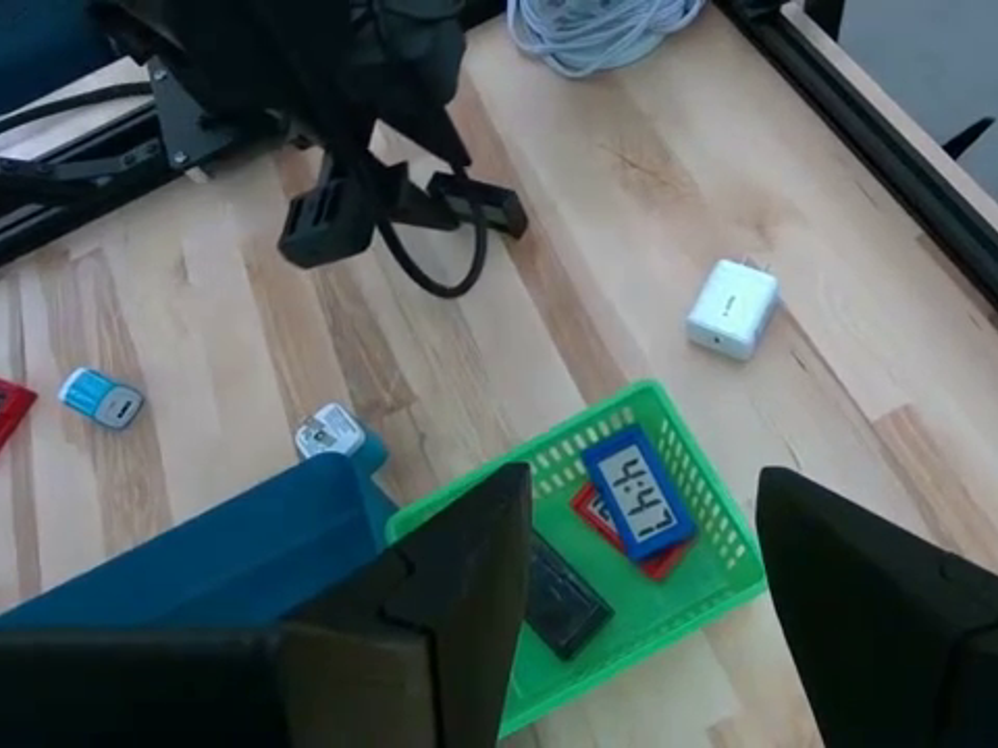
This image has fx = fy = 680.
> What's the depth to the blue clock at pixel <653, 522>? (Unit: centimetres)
About 33.3 cm from the camera.
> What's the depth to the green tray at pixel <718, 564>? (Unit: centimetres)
About 34.1 cm from the camera.
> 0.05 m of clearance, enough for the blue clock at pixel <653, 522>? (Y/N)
Y
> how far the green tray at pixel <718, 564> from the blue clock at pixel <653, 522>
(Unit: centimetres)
Straight line: 4.1 cm.
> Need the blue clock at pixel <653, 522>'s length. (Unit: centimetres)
It's about 6.2 cm long.
